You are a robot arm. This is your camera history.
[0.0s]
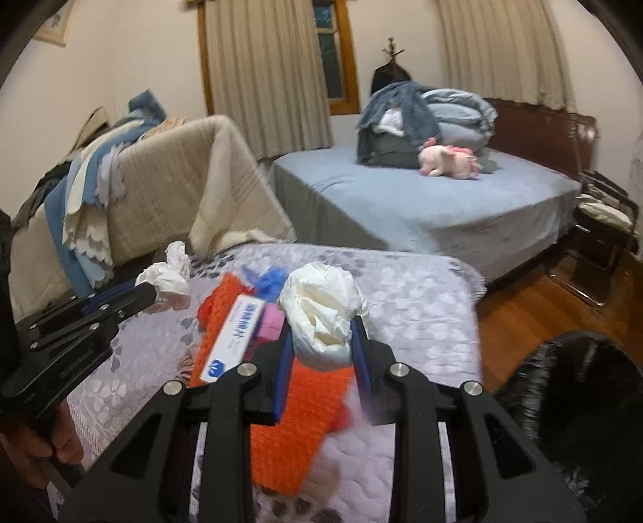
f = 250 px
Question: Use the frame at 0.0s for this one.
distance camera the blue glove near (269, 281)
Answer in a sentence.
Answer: The distance between the lens and the blue glove near (269, 281) is 31.5cm.

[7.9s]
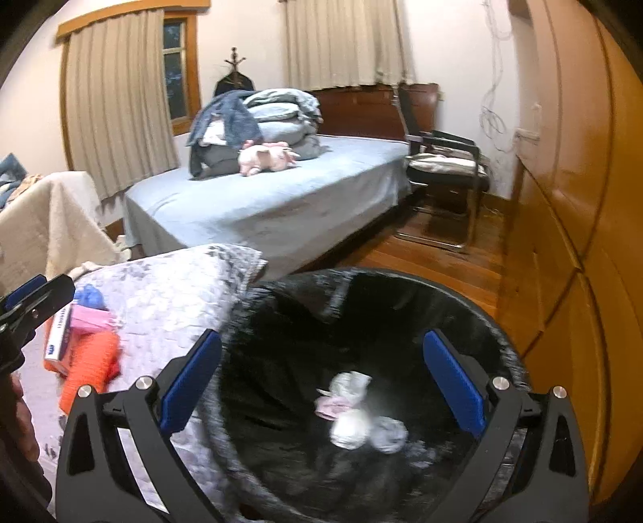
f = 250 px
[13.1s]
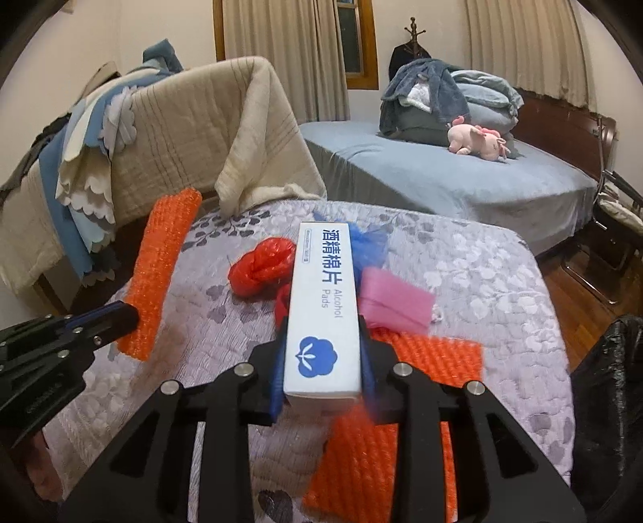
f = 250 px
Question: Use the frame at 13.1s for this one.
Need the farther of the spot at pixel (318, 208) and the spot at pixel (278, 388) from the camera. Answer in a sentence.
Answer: Checking the spot at pixel (318, 208) against the spot at pixel (278, 388), the farther from the camera turns out to be the spot at pixel (318, 208).

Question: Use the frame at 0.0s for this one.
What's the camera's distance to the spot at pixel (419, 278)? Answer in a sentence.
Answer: The range from the camera to the spot at pixel (419, 278) is 36.5cm.

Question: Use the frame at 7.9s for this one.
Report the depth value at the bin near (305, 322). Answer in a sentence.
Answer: The distance from the camera to the bin near (305, 322) comes out to 31.7cm.

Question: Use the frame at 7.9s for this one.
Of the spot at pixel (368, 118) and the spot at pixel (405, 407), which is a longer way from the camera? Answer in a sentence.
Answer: Given the spot at pixel (368, 118) and the spot at pixel (405, 407), the farther one from the lens is the spot at pixel (368, 118).

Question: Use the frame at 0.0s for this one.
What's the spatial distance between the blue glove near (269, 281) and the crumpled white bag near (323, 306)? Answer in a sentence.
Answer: The actual distance between the blue glove near (269, 281) and the crumpled white bag near (323, 306) is close to 20.8cm.

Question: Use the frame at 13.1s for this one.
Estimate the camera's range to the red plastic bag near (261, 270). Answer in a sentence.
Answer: Looking through the camera, the red plastic bag near (261, 270) is about 23.0cm away.

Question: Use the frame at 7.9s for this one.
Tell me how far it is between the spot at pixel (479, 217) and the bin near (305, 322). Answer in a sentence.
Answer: The spot at pixel (479, 217) and the bin near (305, 322) are 192.1cm apart.

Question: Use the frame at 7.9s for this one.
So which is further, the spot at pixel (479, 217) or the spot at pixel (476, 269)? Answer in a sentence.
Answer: Checking the spot at pixel (479, 217) against the spot at pixel (476, 269), the farther from the camera turns out to be the spot at pixel (479, 217).

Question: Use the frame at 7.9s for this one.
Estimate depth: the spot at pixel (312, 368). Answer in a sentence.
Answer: The photo places the spot at pixel (312, 368) at a depth of 33.7cm.

